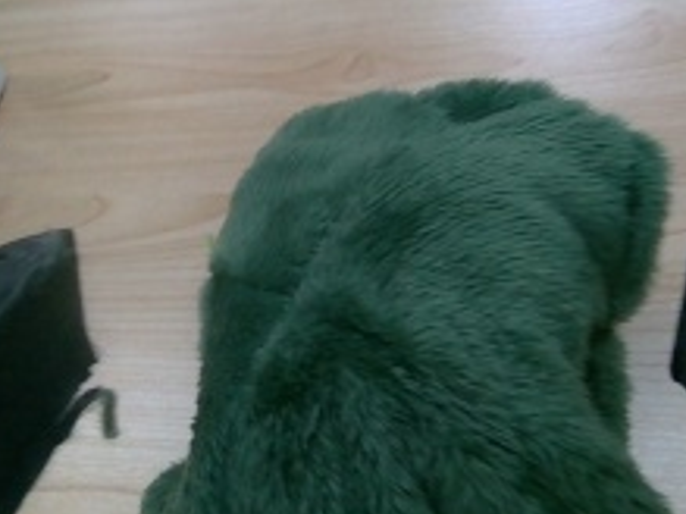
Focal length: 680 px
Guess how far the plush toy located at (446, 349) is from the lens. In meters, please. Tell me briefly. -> The distance between the lens and the plush toy located at (446, 349) is 0.104 m.
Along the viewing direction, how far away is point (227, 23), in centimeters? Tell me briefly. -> Point (227, 23) has a depth from the camera of 27.6 cm.
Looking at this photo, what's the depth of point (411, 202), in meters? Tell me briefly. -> From where the picture was taken, point (411, 202) is about 0.120 m away.
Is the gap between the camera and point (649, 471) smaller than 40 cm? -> yes
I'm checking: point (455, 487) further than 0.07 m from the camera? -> yes
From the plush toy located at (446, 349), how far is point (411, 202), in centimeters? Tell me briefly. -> Measured in 3D, the distance from the plush toy located at (446, 349) to point (411, 202) is 2.9 cm.
